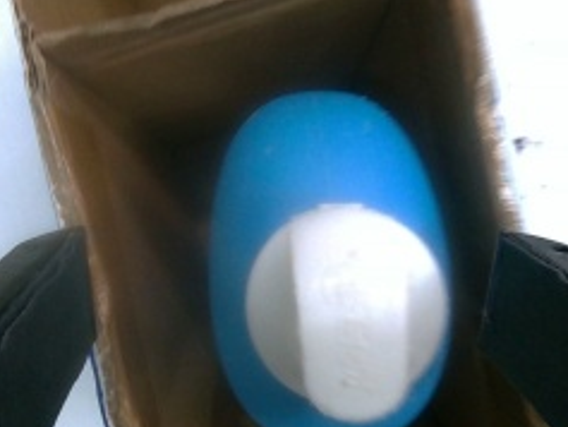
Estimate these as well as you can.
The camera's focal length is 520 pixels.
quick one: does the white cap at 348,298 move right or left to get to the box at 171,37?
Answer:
left
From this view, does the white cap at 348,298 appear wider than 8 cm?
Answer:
No
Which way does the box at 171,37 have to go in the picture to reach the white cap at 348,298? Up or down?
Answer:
down
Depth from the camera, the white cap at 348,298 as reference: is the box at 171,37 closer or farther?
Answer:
farther
